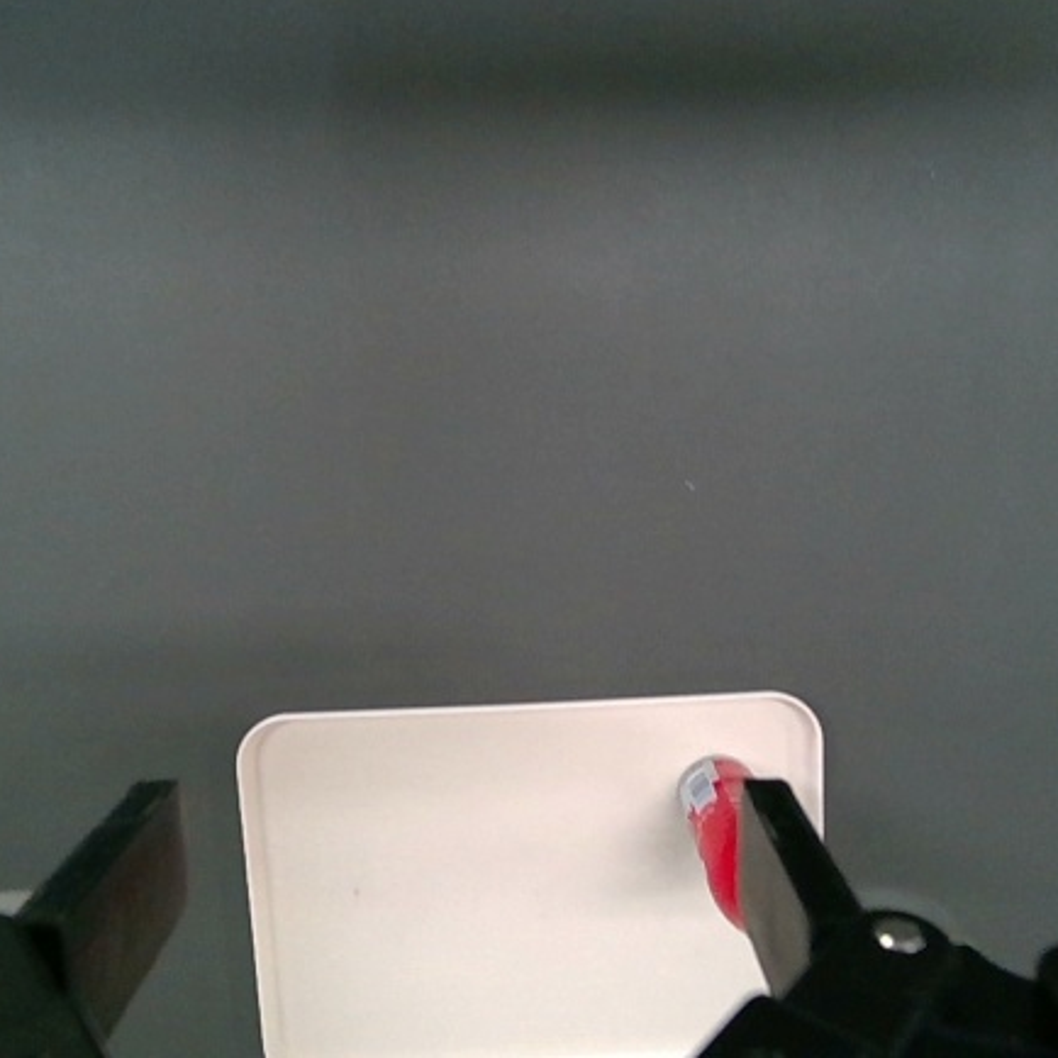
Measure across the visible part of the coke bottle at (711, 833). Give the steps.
Real size ≈ 8.3 cm
Edge pixels: (711, 892), (713, 756)
Size in pixels = sqrt((713 - 711)^2 + (892 - 756)^2) = 136 px
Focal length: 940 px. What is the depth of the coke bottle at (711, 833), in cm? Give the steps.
Distance from the camera = focal length * real size / size in pixels = 940 * 8.3 / 136 = 57.4 cm
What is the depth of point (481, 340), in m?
0.590
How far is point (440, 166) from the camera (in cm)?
57.9
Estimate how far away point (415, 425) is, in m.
0.596
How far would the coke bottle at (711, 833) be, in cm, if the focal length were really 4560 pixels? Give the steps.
Distance from the camera = focal length * real size / size in pixels = 4560 * 8.3 / 136 = 278.3 cm
